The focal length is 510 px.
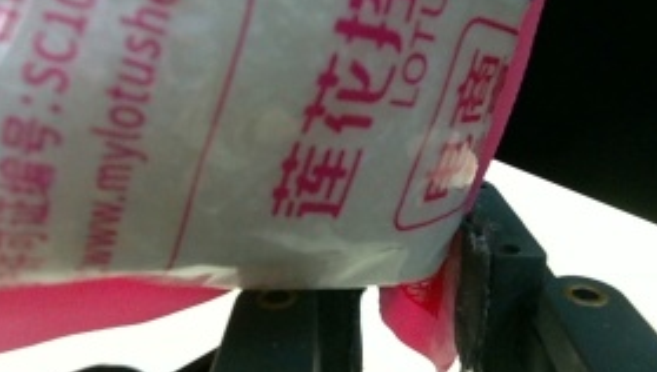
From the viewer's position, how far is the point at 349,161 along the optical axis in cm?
6.2

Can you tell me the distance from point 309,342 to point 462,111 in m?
0.035

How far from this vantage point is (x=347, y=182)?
64 mm

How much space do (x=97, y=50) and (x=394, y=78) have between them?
0.031 metres

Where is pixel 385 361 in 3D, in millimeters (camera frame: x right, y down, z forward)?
(21, 64, 187)

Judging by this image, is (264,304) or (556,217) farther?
(556,217)

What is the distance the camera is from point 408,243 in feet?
0.242

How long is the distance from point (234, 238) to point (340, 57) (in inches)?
1.00

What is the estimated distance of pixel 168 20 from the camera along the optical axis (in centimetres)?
4.9

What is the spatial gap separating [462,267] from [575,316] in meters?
0.020

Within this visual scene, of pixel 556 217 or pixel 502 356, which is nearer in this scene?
pixel 502 356

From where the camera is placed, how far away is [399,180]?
0.067 metres

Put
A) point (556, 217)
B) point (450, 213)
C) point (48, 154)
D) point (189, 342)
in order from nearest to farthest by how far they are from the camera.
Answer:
point (48, 154) < point (450, 213) < point (189, 342) < point (556, 217)

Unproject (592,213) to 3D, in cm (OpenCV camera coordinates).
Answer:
(16.1, 1.7, 30.2)

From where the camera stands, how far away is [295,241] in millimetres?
66

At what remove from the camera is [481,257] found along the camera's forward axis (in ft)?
0.246

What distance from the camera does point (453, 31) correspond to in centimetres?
6.0

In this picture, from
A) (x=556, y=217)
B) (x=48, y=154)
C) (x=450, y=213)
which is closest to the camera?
(x=48, y=154)

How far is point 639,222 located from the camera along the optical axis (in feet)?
0.964

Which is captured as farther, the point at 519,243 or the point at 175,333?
the point at 175,333

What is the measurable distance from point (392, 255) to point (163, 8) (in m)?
0.044

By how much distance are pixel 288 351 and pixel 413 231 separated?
2.4cm

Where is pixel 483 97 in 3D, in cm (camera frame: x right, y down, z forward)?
(2.1, -1.2, 6.8)
